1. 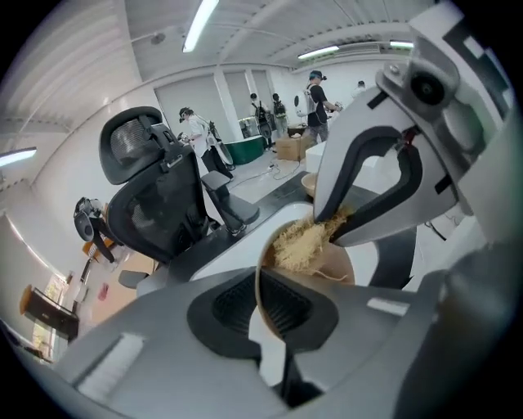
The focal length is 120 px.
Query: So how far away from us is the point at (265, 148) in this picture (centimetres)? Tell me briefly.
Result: Estimated at 329.4 centimeters.
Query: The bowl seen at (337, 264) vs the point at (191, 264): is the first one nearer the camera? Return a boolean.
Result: True
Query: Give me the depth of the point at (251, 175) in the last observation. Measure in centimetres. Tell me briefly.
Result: Close to 238.8 centimeters.
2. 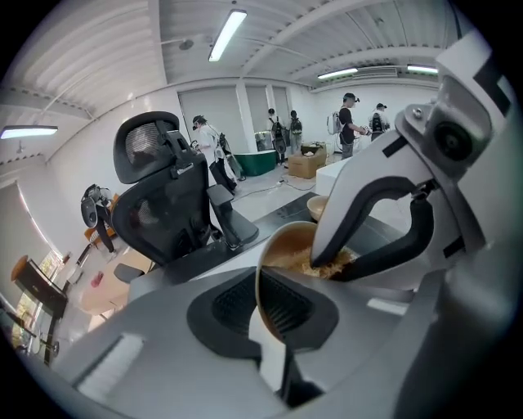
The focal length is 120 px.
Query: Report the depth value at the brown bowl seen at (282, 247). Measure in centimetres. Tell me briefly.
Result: Depth: 13.6 centimeters.
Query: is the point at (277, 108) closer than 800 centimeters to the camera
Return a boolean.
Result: True
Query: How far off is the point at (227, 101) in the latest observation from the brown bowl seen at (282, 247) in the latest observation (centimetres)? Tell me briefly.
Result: 380.5 centimeters or so.
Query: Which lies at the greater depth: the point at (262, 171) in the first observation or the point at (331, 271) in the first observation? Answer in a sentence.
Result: The point at (262, 171) in the first observation is the farther one.
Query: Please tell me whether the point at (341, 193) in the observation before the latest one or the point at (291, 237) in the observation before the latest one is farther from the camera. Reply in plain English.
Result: Looks like the point at (291, 237) in the observation before the latest one.
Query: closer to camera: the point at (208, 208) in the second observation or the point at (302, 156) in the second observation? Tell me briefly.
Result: The point at (208, 208) in the second observation, it seems.
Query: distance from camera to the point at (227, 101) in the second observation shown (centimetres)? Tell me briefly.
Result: Approximately 259.5 centimeters.
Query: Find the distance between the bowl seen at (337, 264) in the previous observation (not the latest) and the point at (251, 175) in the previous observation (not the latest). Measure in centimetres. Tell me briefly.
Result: approx 237.3 centimeters
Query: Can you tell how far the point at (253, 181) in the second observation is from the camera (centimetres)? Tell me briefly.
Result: 277.7 centimeters, roughly.
